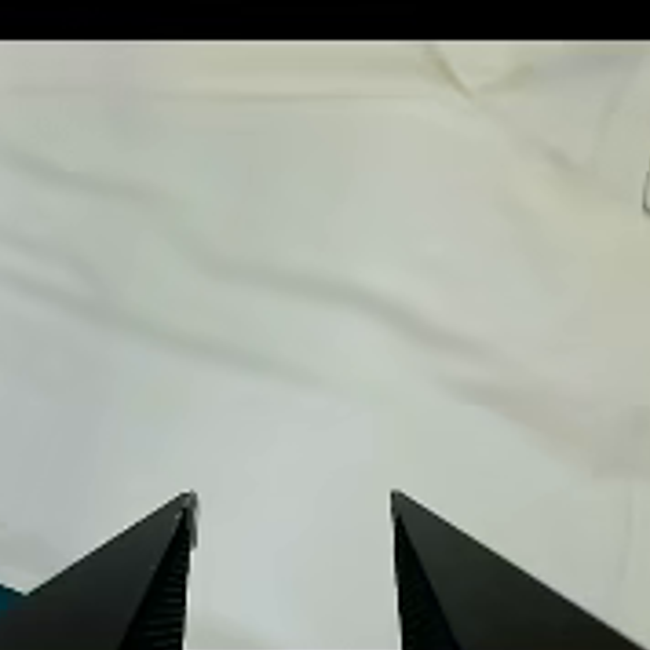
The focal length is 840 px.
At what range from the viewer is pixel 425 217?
1.081ft

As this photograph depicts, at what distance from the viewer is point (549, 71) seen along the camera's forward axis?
0.310 meters

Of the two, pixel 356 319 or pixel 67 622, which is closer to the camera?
pixel 67 622

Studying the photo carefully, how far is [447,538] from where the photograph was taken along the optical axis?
0.139 m

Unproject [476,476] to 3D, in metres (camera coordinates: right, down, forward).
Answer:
(0.060, 0.060, 0.334)

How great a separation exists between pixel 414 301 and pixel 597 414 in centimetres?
7.9

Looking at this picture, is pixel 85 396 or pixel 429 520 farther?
pixel 85 396

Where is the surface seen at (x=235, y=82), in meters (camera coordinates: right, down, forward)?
(-0.037, -0.099, 0.350)

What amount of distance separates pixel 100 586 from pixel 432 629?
53 mm

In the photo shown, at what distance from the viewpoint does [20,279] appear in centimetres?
39.6

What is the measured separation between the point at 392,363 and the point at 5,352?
19.8 cm

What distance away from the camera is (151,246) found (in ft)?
1.211

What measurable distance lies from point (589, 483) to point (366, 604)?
108 mm

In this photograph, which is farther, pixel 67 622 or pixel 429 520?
pixel 429 520

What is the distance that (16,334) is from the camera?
40.2 centimetres

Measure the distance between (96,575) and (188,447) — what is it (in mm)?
258

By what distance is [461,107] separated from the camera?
0.323 meters

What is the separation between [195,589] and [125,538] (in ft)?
0.876

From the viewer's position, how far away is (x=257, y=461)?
367mm

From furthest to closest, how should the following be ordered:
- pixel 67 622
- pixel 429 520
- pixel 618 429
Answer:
1. pixel 618 429
2. pixel 429 520
3. pixel 67 622

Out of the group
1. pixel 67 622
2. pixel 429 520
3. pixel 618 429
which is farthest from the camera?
pixel 618 429

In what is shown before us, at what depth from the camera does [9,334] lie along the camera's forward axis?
0.404m

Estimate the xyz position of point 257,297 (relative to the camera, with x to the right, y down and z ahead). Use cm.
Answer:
(-2.9, -1.2, 35.4)
